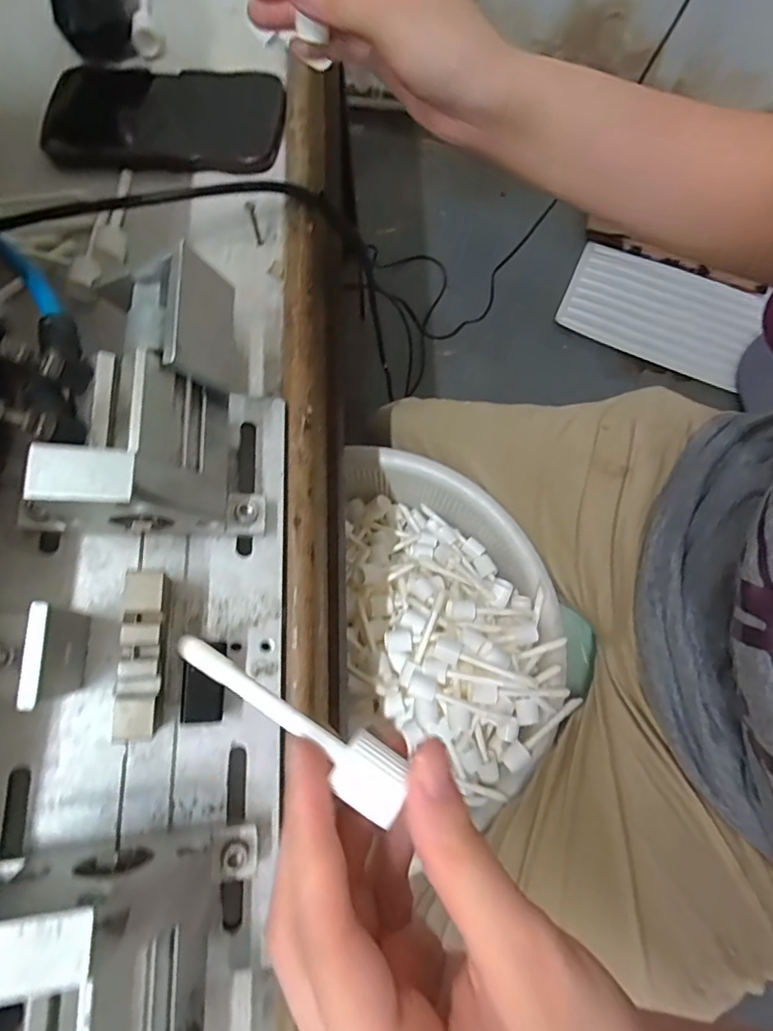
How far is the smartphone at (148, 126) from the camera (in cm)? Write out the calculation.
Edge pixels: (43, 117), (284, 125)
Real span across the line of sight ~ 17.3 cm
Span in the image = sqrt((284 - 43)**2 + (125 - 117)**2) = 241 px
Focal length ~ 500 px
Depth = focal length * real span / span in the image = 500 * 17.3 / 241 = 35.9 cm
